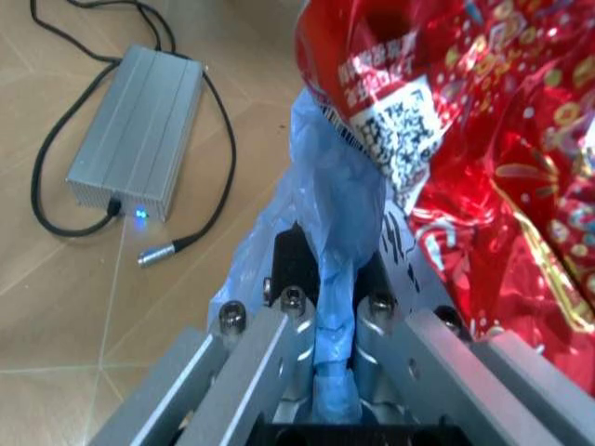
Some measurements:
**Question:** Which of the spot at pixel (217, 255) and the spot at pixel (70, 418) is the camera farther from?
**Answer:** The spot at pixel (217, 255).

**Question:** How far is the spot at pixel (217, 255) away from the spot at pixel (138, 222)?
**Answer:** 12.7 cm.

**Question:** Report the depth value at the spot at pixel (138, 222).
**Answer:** 46.6 cm.

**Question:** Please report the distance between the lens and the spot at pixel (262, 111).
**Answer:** 62.4 cm.

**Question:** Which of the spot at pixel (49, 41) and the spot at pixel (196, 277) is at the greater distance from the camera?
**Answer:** The spot at pixel (49, 41).

